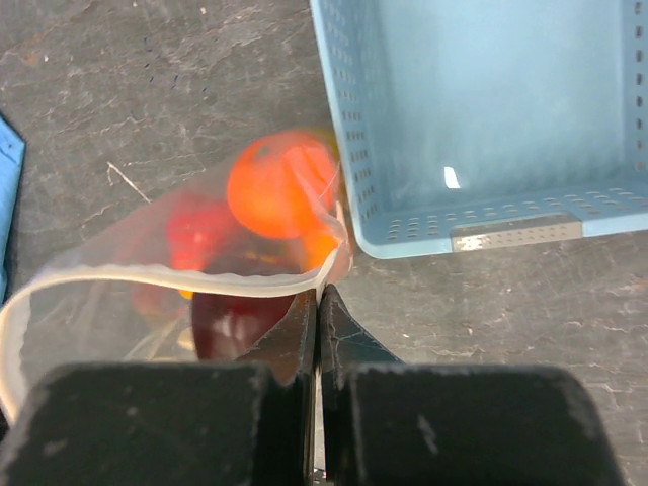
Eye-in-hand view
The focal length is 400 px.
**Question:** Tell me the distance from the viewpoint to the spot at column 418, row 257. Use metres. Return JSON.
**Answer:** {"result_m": 0.362}

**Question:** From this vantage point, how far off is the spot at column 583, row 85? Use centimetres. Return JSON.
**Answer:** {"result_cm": 29.4}

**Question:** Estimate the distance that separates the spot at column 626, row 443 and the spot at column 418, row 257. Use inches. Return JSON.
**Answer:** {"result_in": 10.0}

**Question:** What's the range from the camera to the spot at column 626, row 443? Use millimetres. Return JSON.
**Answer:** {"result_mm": 356}

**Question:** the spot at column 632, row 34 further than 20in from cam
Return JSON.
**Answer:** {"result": false}

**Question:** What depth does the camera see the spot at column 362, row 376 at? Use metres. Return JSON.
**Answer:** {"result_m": 0.037}

